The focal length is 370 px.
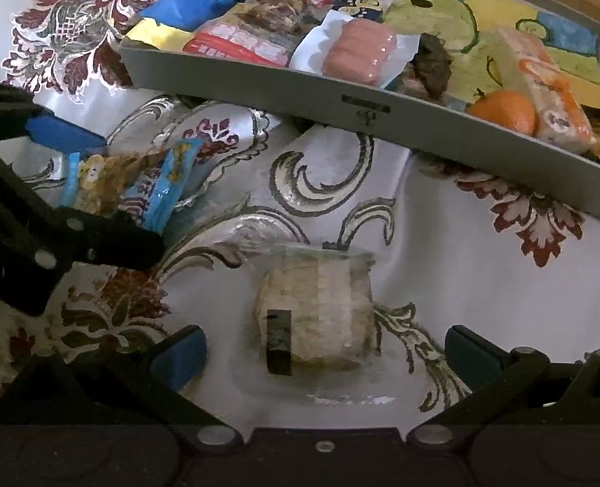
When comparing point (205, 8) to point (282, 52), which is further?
point (205, 8)

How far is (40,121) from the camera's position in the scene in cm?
15.4

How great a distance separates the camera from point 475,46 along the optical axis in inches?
9.10

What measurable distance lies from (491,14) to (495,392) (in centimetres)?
33.7

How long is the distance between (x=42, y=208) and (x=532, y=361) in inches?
5.94

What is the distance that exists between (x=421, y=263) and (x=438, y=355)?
45mm

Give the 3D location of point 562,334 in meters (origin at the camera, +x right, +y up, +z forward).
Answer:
(0.128, -0.046, 0.145)

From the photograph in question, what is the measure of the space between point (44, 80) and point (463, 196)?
0.293 metres

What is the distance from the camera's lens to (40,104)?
8.03 inches

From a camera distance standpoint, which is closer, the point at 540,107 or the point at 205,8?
the point at 540,107

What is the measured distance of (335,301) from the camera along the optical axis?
146mm

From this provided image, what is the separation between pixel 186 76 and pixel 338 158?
105 millimetres

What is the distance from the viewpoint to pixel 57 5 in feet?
0.695

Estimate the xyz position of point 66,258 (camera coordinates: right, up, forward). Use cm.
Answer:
(-7.6, -0.5, 10.3)

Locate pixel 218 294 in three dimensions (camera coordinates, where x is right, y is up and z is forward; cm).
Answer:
(-3.7, -2.3, 16.5)

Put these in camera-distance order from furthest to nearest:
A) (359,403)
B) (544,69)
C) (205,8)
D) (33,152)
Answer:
1. (205,8)
2. (33,152)
3. (544,69)
4. (359,403)

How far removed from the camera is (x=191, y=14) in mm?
236

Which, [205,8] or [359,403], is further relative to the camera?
[205,8]

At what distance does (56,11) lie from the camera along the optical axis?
8.35 inches

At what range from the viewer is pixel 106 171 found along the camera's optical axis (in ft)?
0.614

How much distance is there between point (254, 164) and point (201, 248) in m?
0.050

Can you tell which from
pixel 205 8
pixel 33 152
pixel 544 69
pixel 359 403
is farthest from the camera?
pixel 205 8

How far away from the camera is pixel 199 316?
0.161 m
